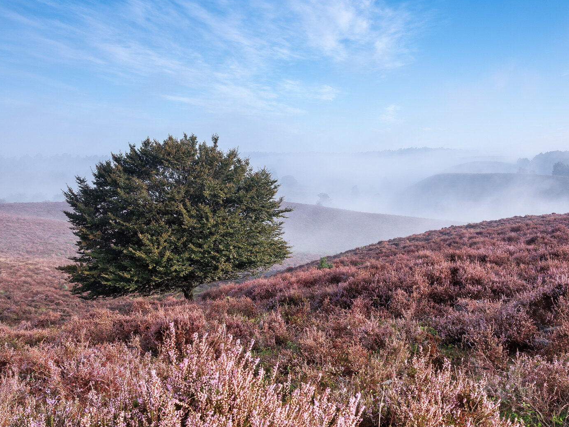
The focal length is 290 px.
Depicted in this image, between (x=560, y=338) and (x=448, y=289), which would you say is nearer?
(x=560, y=338)

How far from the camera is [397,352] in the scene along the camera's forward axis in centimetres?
372

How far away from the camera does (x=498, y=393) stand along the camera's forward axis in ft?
8.69

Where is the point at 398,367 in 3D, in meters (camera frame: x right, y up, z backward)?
(1.40, -1.87, -3.41)

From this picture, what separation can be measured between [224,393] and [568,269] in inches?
301

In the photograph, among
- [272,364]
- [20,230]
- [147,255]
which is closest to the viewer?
[272,364]

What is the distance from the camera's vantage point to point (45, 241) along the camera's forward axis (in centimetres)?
4384

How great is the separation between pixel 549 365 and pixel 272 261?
44.4ft

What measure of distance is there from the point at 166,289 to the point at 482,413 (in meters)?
15.0

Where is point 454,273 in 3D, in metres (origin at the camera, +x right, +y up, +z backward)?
(4.41, -1.56, -6.99)

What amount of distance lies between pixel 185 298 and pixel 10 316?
9.17 metres

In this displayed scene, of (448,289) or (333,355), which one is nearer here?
(333,355)

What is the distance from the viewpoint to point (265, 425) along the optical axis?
2018 mm

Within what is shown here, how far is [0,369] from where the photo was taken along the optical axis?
475cm

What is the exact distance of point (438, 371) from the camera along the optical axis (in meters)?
2.95

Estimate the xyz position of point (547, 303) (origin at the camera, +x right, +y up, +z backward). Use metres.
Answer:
(4.66, -1.60, -4.60)

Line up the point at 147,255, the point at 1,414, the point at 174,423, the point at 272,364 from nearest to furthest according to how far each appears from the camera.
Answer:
the point at 174,423, the point at 1,414, the point at 272,364, the point at 147,255

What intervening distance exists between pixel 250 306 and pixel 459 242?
1215cm

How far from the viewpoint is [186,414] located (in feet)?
7.80

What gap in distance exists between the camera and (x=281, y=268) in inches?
1504

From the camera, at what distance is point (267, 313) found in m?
6.84

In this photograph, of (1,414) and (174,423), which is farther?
(1,414)

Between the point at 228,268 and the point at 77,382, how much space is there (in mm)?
10144
